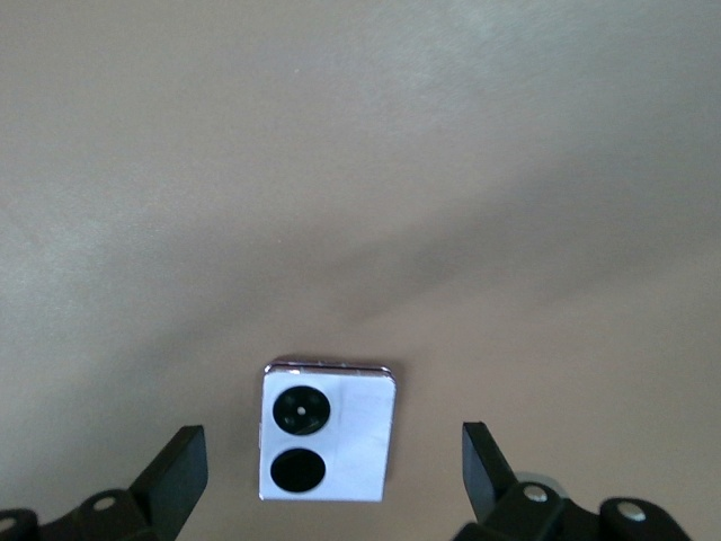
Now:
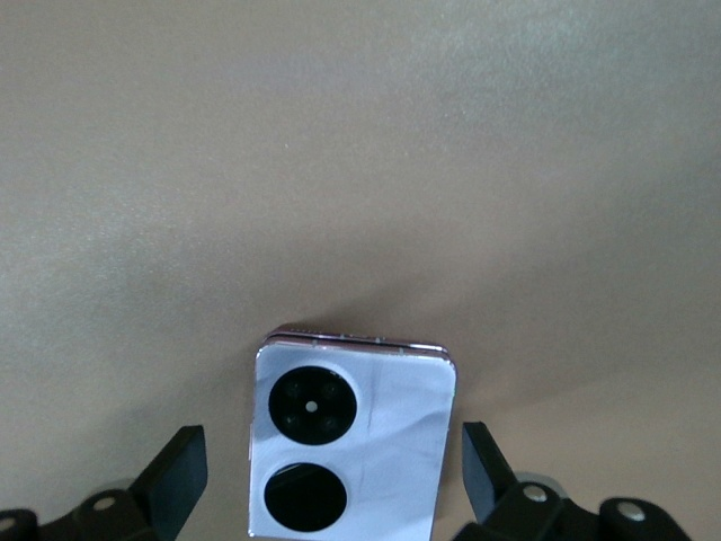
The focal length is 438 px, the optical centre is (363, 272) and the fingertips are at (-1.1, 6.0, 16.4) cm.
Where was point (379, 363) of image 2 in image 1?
[344, 381]
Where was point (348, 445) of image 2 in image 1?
[325, 435]
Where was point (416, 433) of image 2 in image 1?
[370, 425]
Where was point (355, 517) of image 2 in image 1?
[331, 482]
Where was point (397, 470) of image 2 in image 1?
[358, 450]
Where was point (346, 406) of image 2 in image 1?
[324, 409]
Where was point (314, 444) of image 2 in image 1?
[303, 435]
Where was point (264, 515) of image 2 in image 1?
[270, 484]
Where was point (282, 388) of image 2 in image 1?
[281, 400]
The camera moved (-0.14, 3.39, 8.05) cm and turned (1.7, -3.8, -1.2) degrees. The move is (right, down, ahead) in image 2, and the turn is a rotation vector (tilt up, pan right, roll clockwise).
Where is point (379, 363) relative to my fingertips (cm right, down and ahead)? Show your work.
Match in image 1: (344, 381)
Lens distortion: small
Without the rotation = (344, 381) rotated by (-1.7, 3.8, 1.2) degrees = (371, 395)
Disparity in y = 395 - 363 = 32 px
Pixels from centre = 395 - 272 = 123 px
Depth = (focal length * move down - pixels from centre * move ahead) / disparity = (438 * 3.39 - 123 * 8.05) / 32 = (1484.82 - 990.15) / 32 = 494.67 / 32 = 15.5 cm
Right of the camera = (x - centre x) * depth / focal length = (379 - 363) * 15.5 / 438 = 0.6 cm
Down from the camera = (y - centre y) * depth / focal length = (363 - 272) * 15.5 / 438 = 3.2 cm
From the fingertips = (right, down, depth) - fingertips = (0.6, 3.2, 15.5) - (-1.1, 6.0, 16.4) = (1.7, -2.8, -0.9) cm
Between the fingers? no
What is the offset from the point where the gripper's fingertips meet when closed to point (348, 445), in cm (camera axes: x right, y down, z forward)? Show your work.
Match in image 1: (325, 435)
Lens distortion: small
Without the rotation = (325, 435) rotated by (-1.7, 3.8, 1.2) degrees = (350, 449)
Disparity in y = 449 - 445 = 4 px, too small to triangulate
Depth: about 15.8 cm
Right of the camera = (x - centre x) * depth / focal length = (348 - 363) * 15.8 / 438 = -0.5 cm
Down from the camera = (y - centre y) * depth / focal length = (445 - 272) * 15.8 / 438 = 6.2 cm
From the fingertips = (right, down, depth) - fingertips = (-0.5, 6.2, 15.8) - (-1.1, 6.0, 16.4) = (0.6, 0.2, -0.6) cm
Between the fingers? yes
